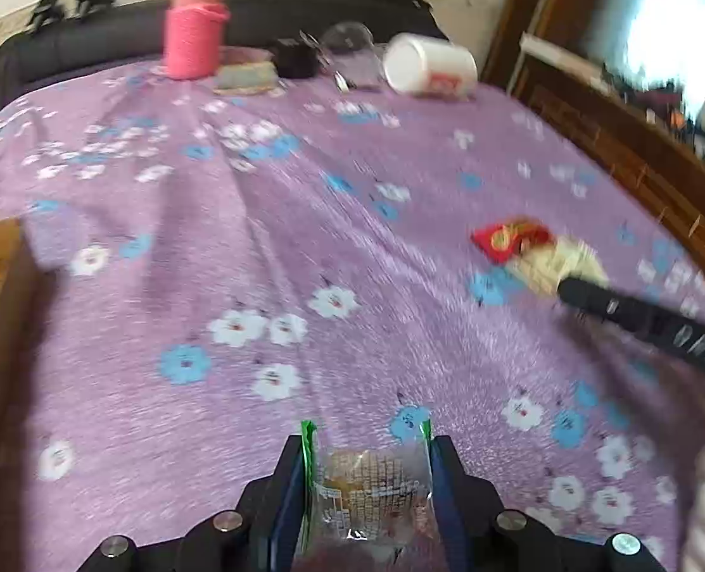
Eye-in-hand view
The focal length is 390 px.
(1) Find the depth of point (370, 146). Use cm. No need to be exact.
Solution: 34 centimetres
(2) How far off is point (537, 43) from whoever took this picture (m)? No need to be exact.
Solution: 1.08 metres
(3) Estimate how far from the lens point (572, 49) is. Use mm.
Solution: 1126 millimetres
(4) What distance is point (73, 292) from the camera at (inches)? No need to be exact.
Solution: 7 inches
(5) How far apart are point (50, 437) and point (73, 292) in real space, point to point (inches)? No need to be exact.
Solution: 3 inches
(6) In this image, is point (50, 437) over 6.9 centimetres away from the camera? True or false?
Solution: True
